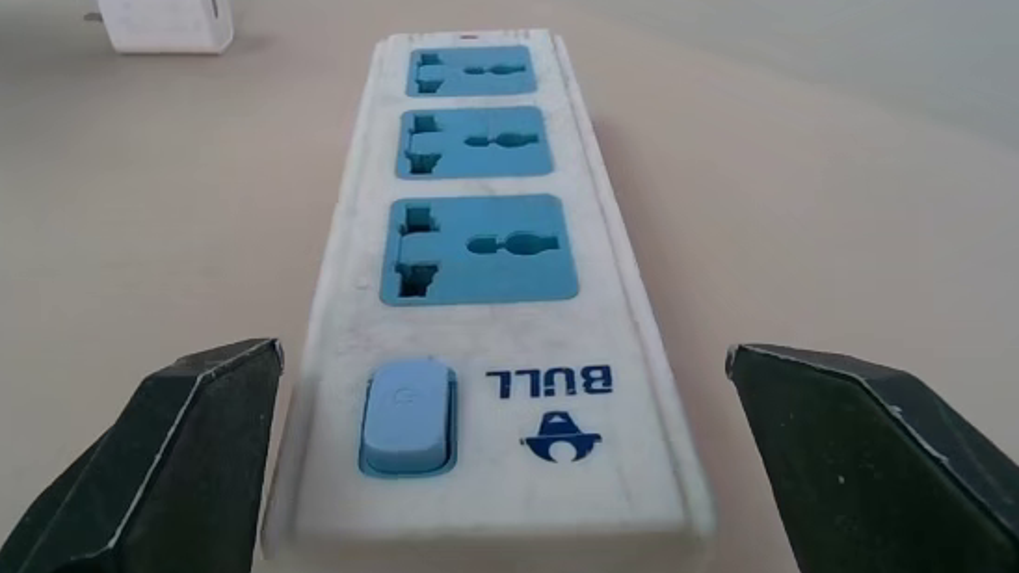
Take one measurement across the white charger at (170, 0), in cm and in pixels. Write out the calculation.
True span ≈ 5.0 cm
Endpoints: (97, 0), (227, 0)
Apparent span = 227 − 97 = 130 px
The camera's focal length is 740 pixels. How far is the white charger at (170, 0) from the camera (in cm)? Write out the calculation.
Depth = focal length × true span ÷ apparent span = 740 × 5.0 ÷ 130 = 28.5 cm
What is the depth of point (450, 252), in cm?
12.7
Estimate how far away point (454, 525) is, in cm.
8.5
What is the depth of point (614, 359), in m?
0.104
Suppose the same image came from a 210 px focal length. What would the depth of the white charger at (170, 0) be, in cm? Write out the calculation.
Depth = focal length × true span ÷ apparent span = 210 × 5.0 ÷ 130 = 8.1 cm
